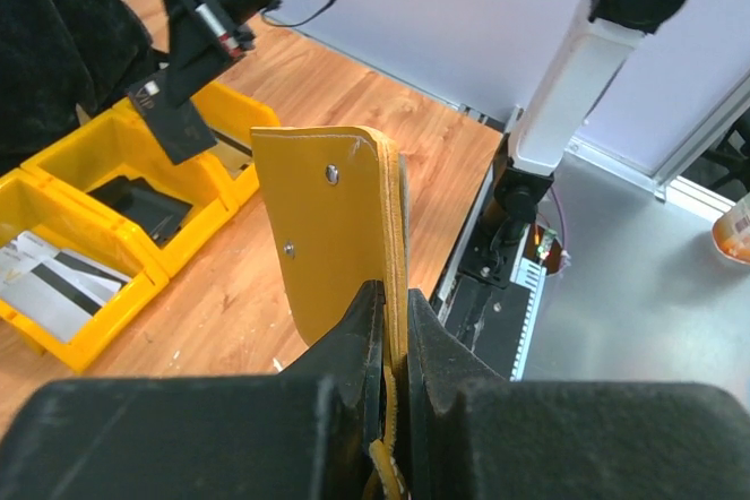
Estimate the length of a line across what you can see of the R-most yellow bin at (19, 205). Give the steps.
Physical size ~ 12.5 cm
Edge pixels: (3, 318), (73, 201)
Size in pixels = sqrt((73 - 3)**2 + (318 - 201)**2) = 136 px
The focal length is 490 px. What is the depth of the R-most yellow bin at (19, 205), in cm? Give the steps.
Depth = focal length * physical size / size in pixels = 490 * 12.5 / 136 = 45.0 cm
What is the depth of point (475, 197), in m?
0.74
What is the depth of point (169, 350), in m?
0.49
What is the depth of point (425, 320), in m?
0.11
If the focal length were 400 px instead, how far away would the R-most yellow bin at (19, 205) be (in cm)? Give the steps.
Depth = focal length * physical size / size in pixels = 400 * 12.5 / 136 = 36.8 cm
